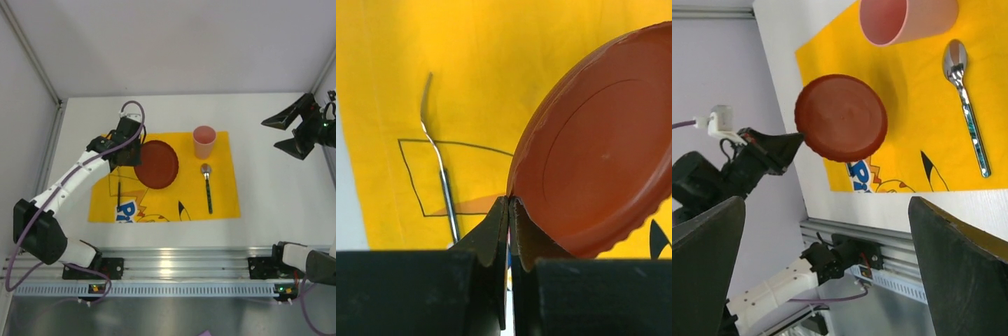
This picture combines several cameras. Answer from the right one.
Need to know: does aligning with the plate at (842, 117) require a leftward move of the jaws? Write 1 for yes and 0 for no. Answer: 0
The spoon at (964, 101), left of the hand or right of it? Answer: right
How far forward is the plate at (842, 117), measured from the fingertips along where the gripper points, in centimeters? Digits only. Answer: 32.6
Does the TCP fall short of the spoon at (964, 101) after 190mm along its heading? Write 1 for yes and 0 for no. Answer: 1
